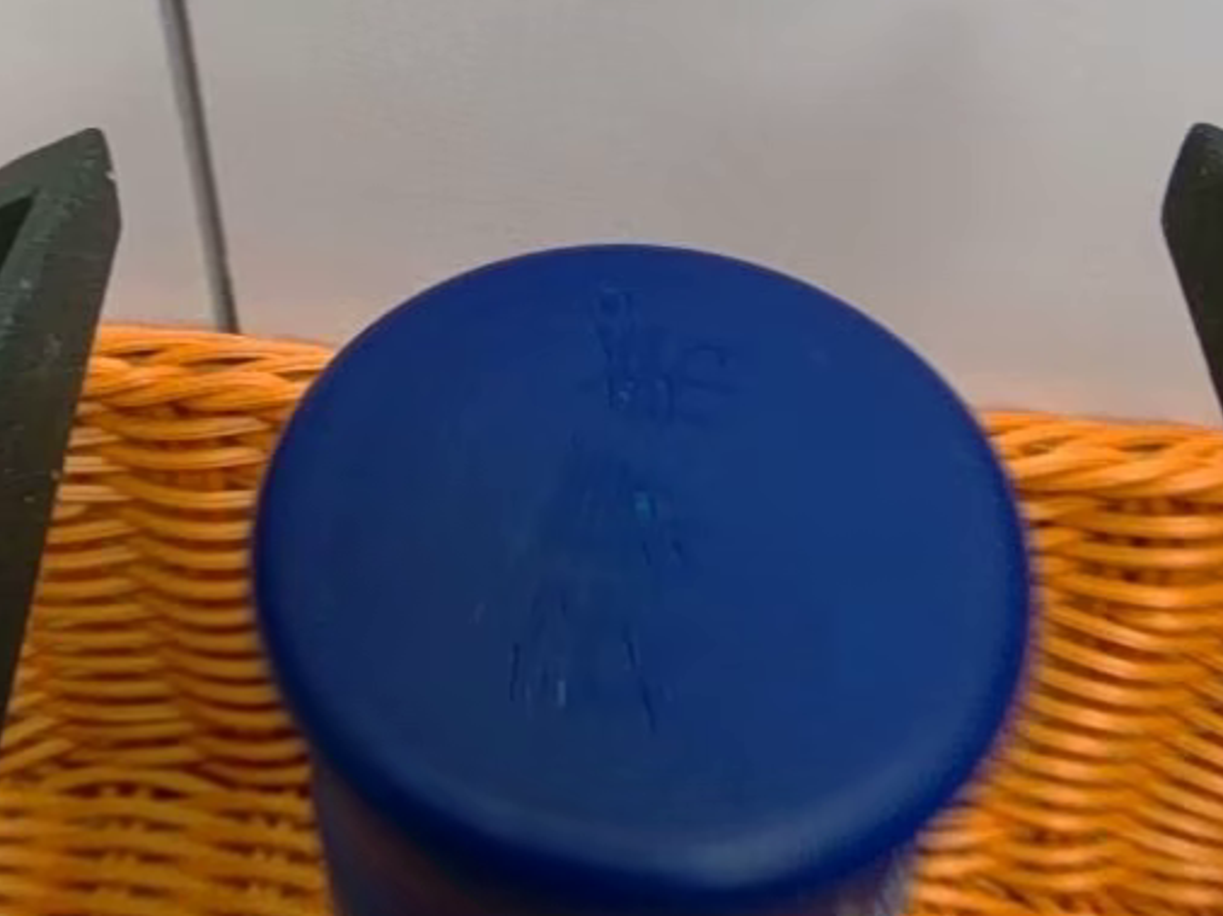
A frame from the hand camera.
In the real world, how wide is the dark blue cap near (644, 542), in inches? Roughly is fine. ~2in
